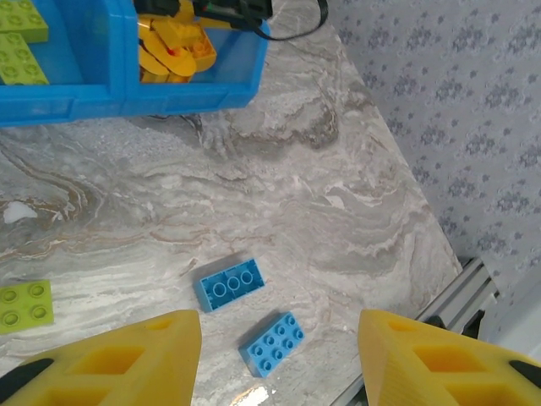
Question: Need to know how long the blue brick at 230,285 is before moving on. (in inches)
Answer: 2.7

Question: How wide must the gripper open to fit around the blue brick at 230,285, in inches?
Answer: 1.2

Question: How much distance separates the camera from the blue bin at 128,101, in inches?
Answer: 11.9

Question: At what distance from the camera does the blue brick at 230,285 appear, in inches?
Answer: 13.0

